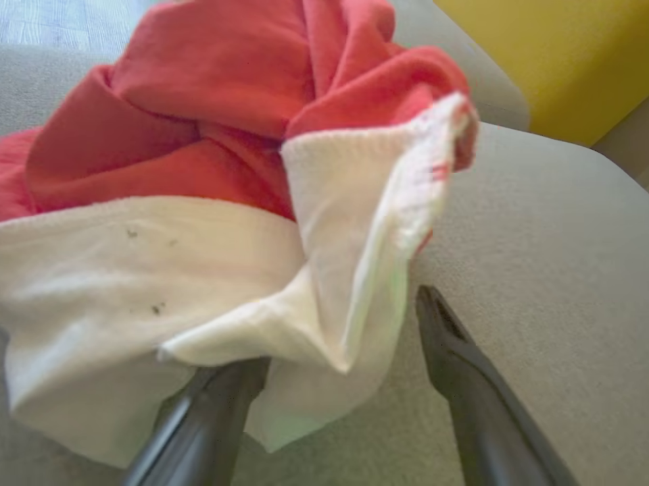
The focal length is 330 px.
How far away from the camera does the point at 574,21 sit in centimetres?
67.5

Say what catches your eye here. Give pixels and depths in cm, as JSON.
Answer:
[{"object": "grey seat", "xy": [589, 270], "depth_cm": 28.8}]

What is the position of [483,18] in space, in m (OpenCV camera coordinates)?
(0.415, -0.590, 0.844)

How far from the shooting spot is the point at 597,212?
372mm

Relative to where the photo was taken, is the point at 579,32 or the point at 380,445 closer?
the point at 380,445

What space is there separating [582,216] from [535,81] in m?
0.572

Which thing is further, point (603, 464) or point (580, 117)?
point (580, 117)

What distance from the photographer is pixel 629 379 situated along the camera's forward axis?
0.223 m

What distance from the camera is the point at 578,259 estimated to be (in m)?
0.292

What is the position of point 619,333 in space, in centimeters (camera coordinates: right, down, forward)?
(23.5, 7.2, 25.0)

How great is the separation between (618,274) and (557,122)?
606 mm

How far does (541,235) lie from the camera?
293mm

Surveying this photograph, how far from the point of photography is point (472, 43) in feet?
2.399

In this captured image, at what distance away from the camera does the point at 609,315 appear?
258 mm

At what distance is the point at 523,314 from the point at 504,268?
36 mm

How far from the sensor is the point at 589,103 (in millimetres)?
724

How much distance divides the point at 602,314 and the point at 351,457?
0.246 meters

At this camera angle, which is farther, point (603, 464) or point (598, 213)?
point (598, 213)
